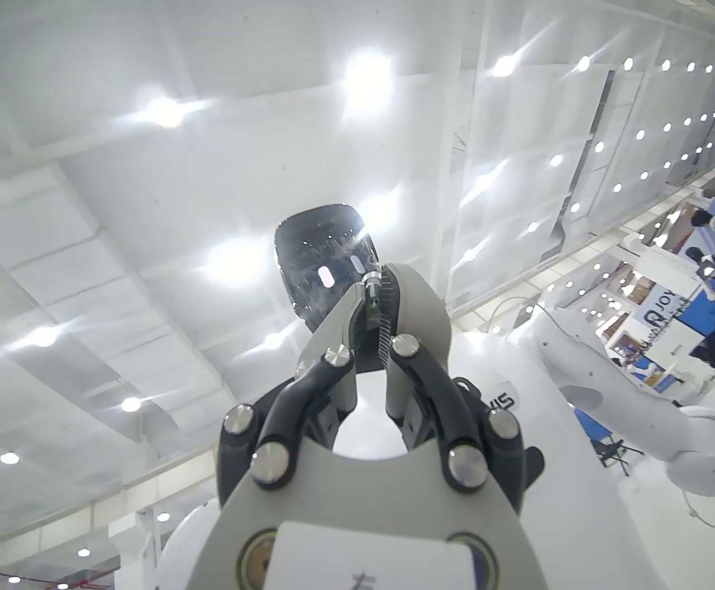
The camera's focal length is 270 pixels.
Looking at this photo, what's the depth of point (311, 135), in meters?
I'd estimate 3.229 m.
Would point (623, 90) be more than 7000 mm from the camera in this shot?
no
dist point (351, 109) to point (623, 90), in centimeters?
It's about 460.6 cm.
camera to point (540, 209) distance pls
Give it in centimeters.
Somewhere near 505.8 cm.
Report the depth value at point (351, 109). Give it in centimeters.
Roughly 322.1 cm from the viewpoint.
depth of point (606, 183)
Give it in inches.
The camera is 203.2 in from point (606, 183).
